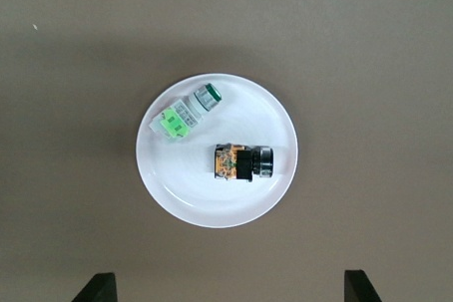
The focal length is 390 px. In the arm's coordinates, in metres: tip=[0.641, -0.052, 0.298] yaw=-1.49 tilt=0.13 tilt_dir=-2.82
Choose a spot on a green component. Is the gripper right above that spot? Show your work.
Green component: pixel (172, 122)
Spot straight below the gripper: (236, 129)
Offset right in the image ≈ -0.069 m
Offset up in the image ≈ 0.016 m
Image right, in the arm's axes = (cos(yaw), sin(yaw)) = (cos(-1.49), sin(-1.49)) = (0.081, -0.997)
Image up, in the arm's axes = (-sin(yaw), cos(yaw)) = (0.997, 0.081)
Move = offset right · image right + offset up · image up = -0.069 · (0.081, -0.997) + 0.016 · (0.997, 0.081) = (0.010, 0.070) m
Target = tip + move = (0.641, -0.052) + (0.010, 0.070) = (0.651, 0.018) m
Length of the move = √(0.010² + 0.070²) = 0.071 m
Lined up (within 0.02 m)? 0.071 ≥ 0.02, so no
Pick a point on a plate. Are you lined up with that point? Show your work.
Plate: pixel (249, 117)
Spot straight below the gripper: (236, 129)
Offset right in the image ≈ 0.016 m
Offset up in the image ≈ 0.014 m
Image right, in the arm's axes = (cos(yaw), sin(yaw)) = (cos(-1.49), sin(-1.49)) = (0.081, -0.997)
Image up, in the arm's axes = (-sin(yaw), cos(yaw)) = (0.997, 0.081)
Move = offset right · image right + offset up · image up = 0.016 · (0.081, -0.997) + 0.014 · (0.997, 0.081) = (0.015, -0.015) m
Target = tip + move = (0.641, -0.052) + (0.015, -0.015) = (0.656, -0.067) m
Length of the move = √(0.015² + (-0.015)²) = 0.021 m
Lined up (within 0.02 m)? 0.021 ≥ 0.02, so no
